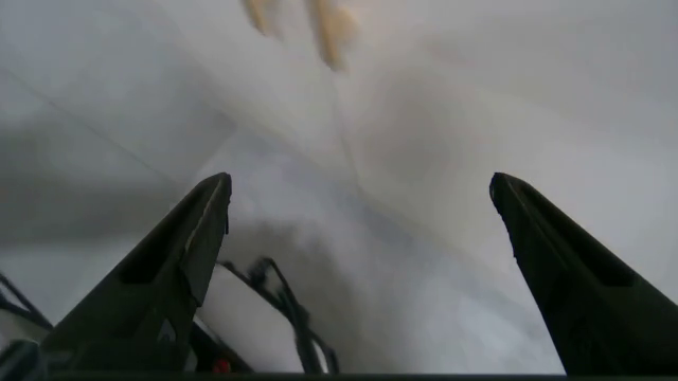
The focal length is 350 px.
[INFO] viewer distance to the spot at pixel [261, 352]: 0.650 metres.
